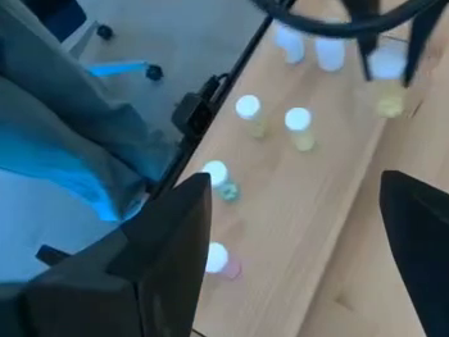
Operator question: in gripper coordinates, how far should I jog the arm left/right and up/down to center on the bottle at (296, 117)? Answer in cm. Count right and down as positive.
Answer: [2.5, 9.2]
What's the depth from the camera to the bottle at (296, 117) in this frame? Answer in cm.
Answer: 43.0
